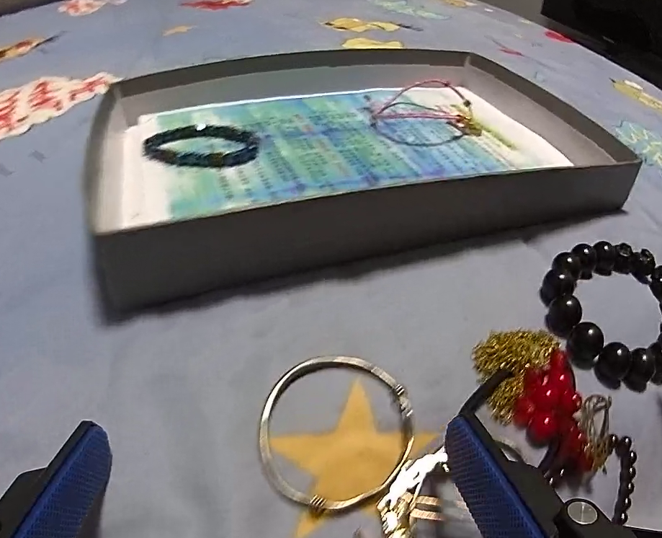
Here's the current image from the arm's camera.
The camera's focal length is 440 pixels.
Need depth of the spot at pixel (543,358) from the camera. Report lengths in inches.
approximately 5.7 inches
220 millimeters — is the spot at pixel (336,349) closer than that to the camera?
yep
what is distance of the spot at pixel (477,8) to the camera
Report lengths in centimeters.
approximately 87.2 centimeters
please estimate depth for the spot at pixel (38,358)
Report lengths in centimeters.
approximately 12.9 centimeters
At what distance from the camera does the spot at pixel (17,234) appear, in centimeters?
approximately 18.0 centimeters
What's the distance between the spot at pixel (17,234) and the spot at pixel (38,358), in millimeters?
approximately 89 millimeters
